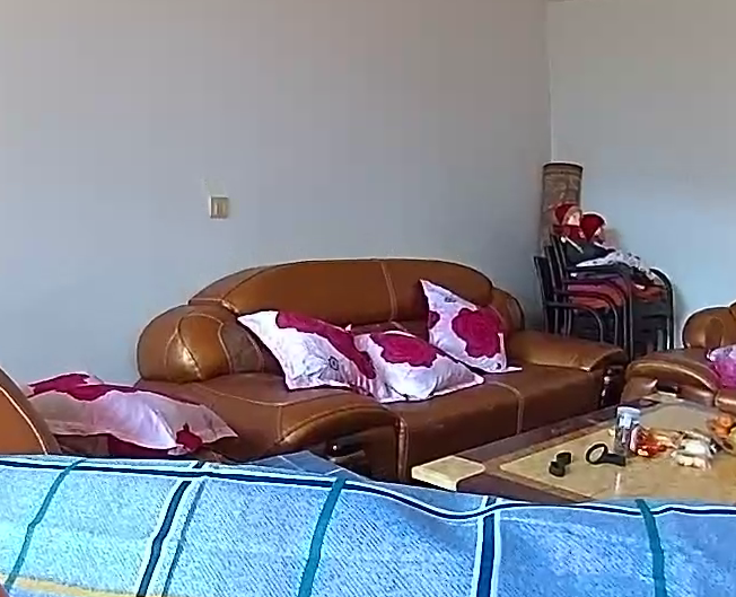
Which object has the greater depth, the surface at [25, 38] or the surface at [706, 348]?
the surface at [706, 348]
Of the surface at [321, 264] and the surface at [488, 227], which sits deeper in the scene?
the surface at [488, 227]
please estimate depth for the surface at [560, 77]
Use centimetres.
446 centimeters
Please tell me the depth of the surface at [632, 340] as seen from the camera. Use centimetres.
361 centimeters
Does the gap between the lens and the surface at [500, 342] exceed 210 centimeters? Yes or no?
yes
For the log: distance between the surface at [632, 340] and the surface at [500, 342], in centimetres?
96 centimeters
